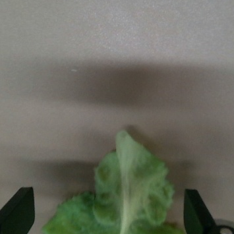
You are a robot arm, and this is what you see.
Could you work out how far sideways the hand needs to shift to line up with the lettuce near (x=116, y=217)? Tell me briefly.
Should be 0.2 cm right.
would 4 cm of forward travel leave the gripper short of the lettuce near (x=116, y=217)
no
